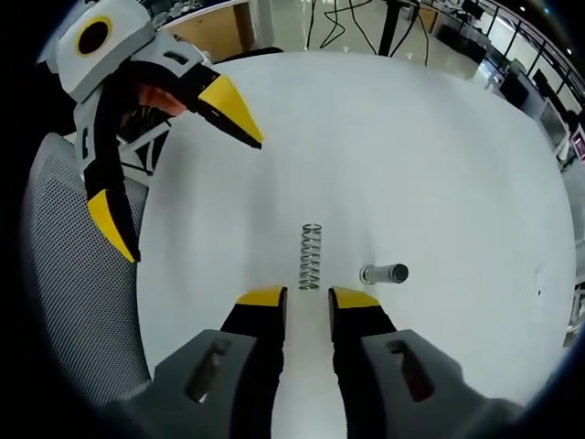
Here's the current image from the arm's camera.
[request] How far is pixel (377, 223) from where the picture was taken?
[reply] 165mm
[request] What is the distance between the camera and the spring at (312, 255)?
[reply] 155mm
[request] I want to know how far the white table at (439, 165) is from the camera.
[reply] 189mm
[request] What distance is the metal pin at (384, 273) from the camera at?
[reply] 101mm
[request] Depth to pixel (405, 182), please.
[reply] 181mm
